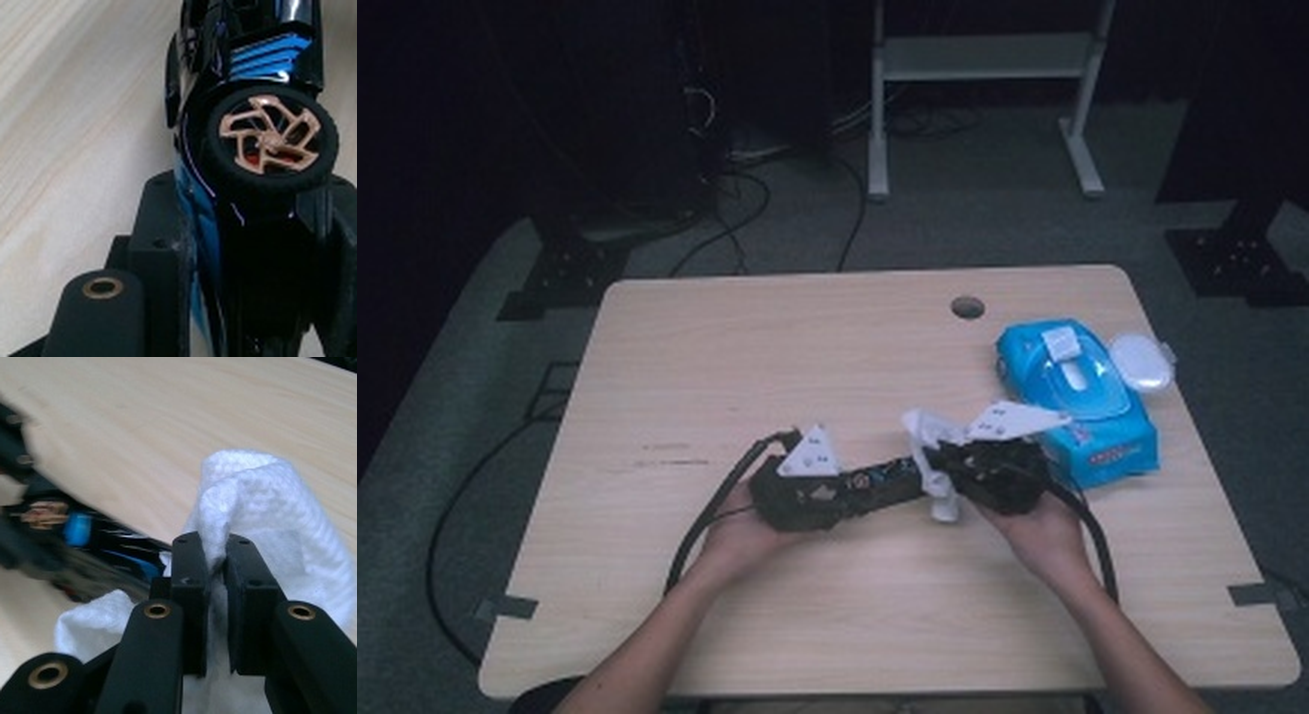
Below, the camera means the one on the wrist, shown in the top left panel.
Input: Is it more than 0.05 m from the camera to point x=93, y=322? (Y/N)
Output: Y
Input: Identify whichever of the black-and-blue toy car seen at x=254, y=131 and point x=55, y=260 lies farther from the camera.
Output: point x=55, y=260
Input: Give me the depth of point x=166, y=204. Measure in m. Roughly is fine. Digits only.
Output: 0.09
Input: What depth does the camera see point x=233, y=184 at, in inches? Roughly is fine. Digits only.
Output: 3
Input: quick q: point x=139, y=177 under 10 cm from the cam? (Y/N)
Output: N
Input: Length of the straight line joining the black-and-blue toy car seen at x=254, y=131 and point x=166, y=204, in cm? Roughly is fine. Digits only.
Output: 2
